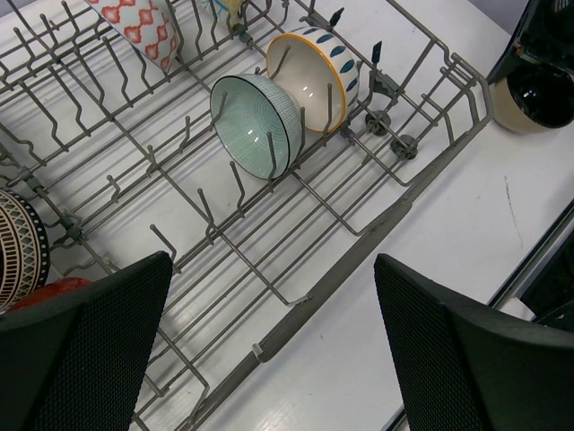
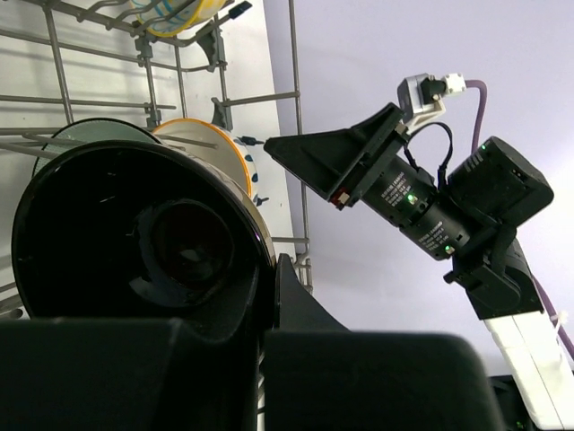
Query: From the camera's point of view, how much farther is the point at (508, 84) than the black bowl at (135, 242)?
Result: The point at (508, 84) is farther by 383 millimetres.
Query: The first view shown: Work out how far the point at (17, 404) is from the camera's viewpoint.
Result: About 67 millimetres from the camera.
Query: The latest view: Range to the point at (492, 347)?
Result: 716 millimetres.
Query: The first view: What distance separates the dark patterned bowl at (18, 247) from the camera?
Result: The depth is 281 millimetres.
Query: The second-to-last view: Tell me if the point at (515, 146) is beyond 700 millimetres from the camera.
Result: No
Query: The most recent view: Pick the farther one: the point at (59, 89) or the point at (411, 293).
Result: Probably the point at (411, 293).
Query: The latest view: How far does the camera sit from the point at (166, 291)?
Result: It's 184 millimetres away.
